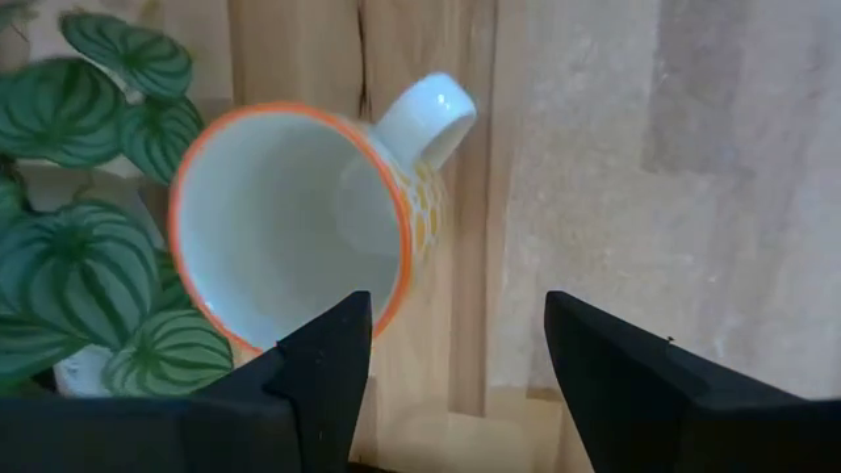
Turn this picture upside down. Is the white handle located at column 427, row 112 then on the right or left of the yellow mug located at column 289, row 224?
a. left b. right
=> a. left
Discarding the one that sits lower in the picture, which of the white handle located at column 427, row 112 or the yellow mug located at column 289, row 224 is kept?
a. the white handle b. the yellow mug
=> a. the white handle
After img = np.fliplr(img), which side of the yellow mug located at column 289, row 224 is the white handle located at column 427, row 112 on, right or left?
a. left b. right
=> a. left
